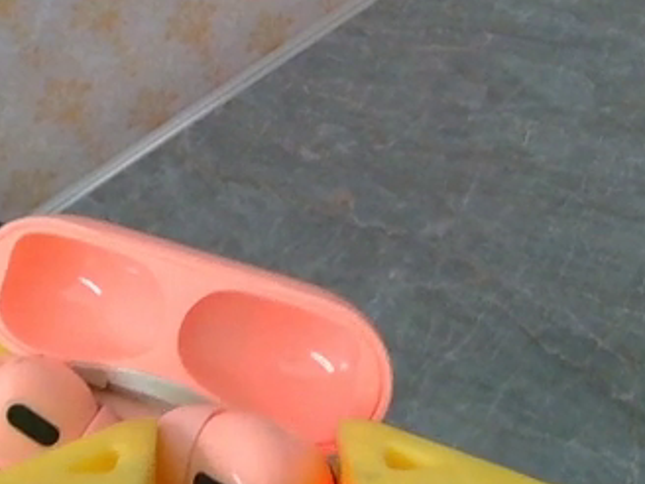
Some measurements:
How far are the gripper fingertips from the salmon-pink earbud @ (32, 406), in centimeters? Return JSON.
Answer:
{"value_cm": 3.0}
